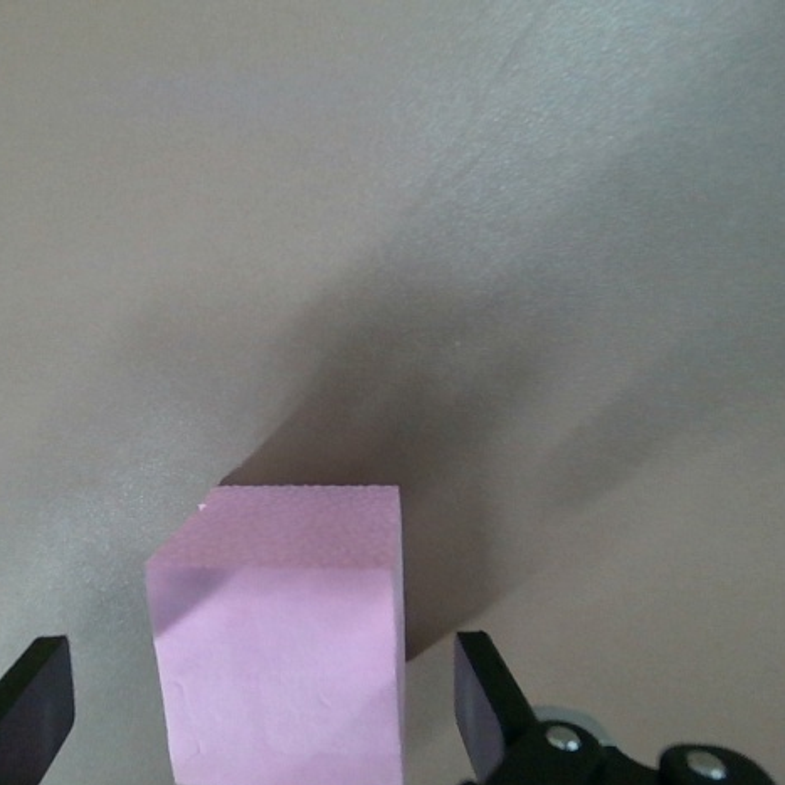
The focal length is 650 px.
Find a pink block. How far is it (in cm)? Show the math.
Location: (276, 587)
Edges: (155, 644), (402, 644)
Span in the image = 402 - 155 = 247 px
Actual span: about 6.0 cm
Distance from the camera = focal length * actual span / span in the image = 650 * 6.0 / 247 = 15.8 cm
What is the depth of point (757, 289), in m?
0.176
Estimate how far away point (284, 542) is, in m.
0.164
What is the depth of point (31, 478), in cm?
22.4
